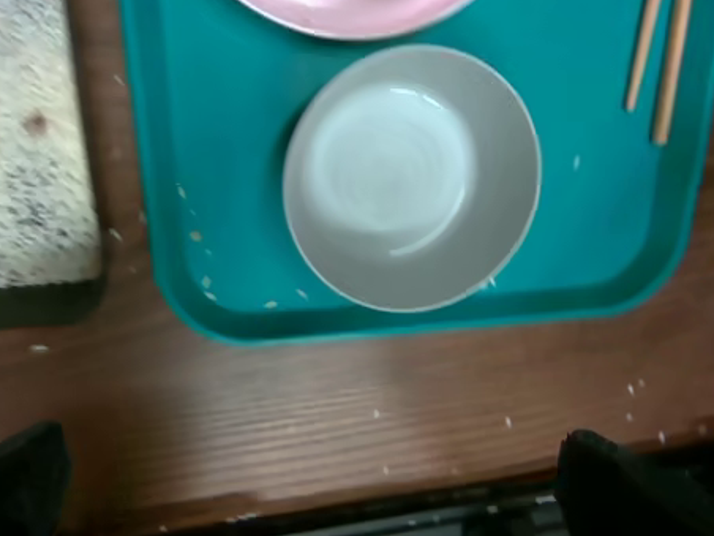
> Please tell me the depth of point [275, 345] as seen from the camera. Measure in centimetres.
30
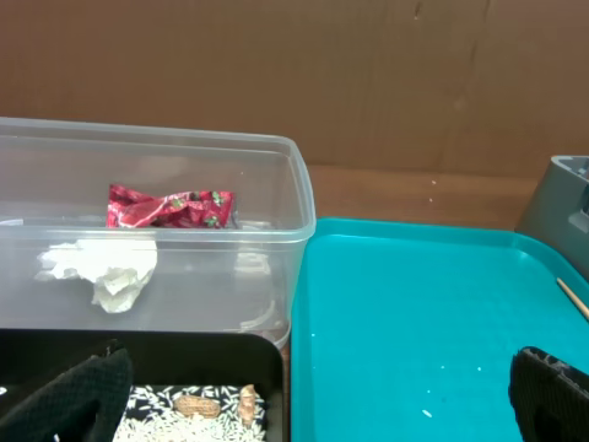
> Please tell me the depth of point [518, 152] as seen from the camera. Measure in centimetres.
62
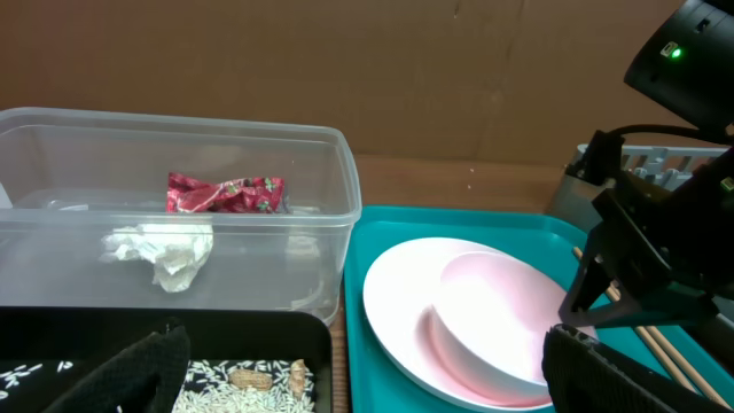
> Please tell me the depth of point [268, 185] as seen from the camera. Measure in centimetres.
36
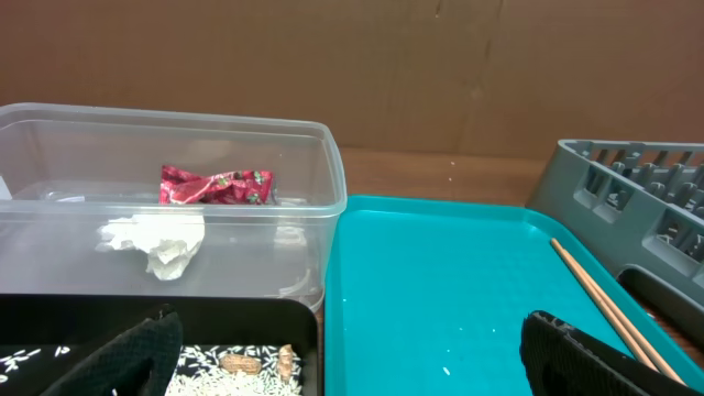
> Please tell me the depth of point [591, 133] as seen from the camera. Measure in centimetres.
66
